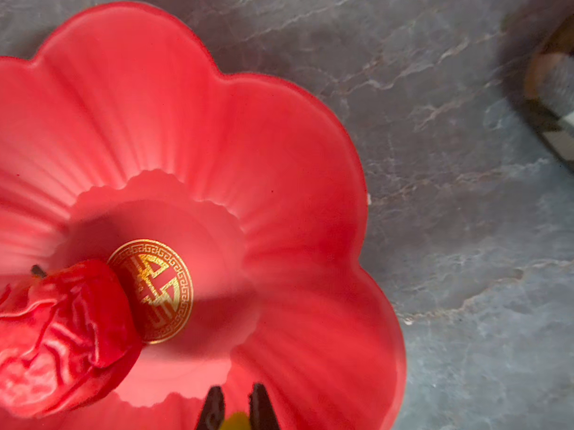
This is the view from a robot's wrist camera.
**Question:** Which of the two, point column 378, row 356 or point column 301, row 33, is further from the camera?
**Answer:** point column 301, row 33

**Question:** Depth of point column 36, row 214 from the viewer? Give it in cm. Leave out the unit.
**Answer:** 16.6

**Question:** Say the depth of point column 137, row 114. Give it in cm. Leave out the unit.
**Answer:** 15.4

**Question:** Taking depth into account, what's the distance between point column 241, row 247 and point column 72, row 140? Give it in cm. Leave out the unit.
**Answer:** 10.7

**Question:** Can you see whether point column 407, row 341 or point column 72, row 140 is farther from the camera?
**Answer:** point column 407, row 341

